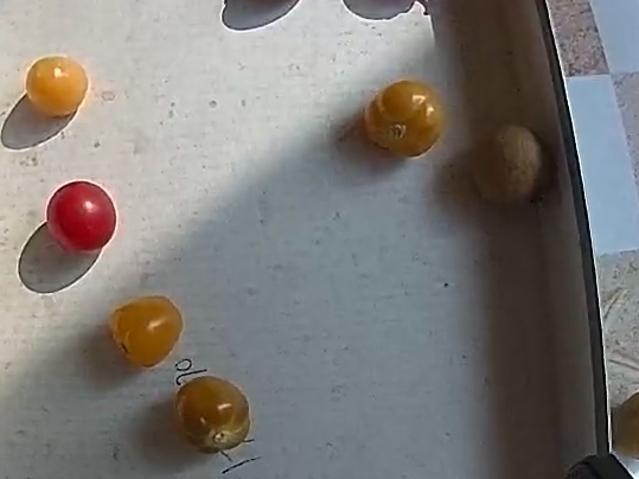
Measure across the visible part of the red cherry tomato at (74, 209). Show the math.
Physical size ≈ 2.3 cm
Edge pixels: (56, 191), (107, 242)
Size in pixels = √((107 - 56)² + (242 - 191)²) = 72 px
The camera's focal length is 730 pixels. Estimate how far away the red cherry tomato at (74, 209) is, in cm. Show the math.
Distance = focal length · physical size / size in pixels = 730 · 2.3 / 72 = 23.3 cm
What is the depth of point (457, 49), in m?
0.247
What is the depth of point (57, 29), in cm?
25.8
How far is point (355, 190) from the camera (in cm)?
23.8
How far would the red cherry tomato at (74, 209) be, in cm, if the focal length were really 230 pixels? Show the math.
Distance = focal length · physical size / size in pixels = 230 · 2.3 / 72 = 7.3 cm
